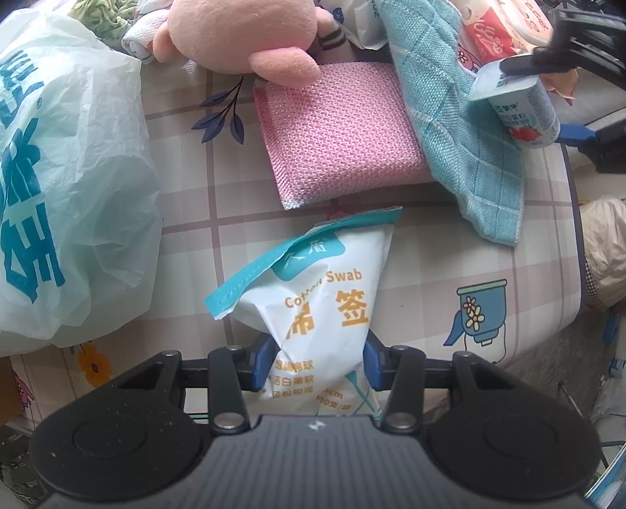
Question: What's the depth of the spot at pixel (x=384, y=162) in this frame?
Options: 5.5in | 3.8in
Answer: 5.5in

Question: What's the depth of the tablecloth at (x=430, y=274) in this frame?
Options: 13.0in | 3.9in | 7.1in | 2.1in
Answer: 7.1in

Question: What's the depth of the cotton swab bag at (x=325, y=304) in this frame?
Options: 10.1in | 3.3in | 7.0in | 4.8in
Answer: 4.8in

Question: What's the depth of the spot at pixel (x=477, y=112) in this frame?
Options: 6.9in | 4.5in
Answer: 6.9in

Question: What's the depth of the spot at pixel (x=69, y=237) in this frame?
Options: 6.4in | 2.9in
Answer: 2.9in

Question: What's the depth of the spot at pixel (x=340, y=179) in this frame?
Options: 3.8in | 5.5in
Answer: 5.5in

